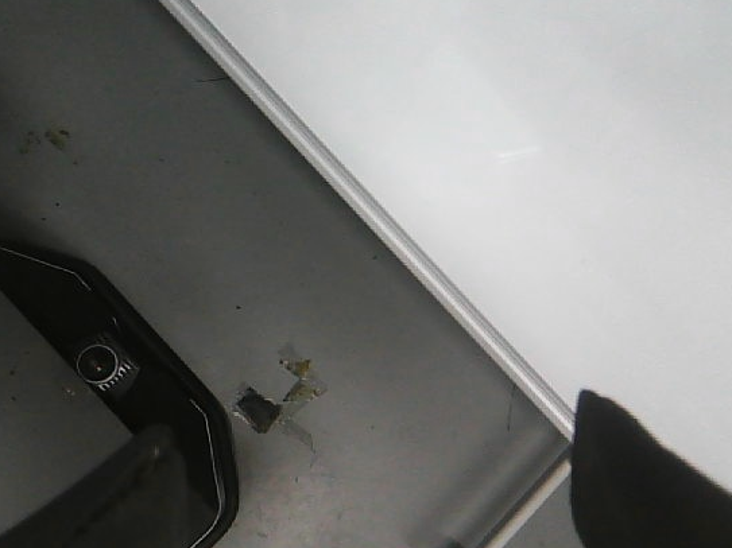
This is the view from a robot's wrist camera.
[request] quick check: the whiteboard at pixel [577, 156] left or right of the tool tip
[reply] Right, as far as I can tell.
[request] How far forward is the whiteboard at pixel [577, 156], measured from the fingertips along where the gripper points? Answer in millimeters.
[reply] 223 mm or so.
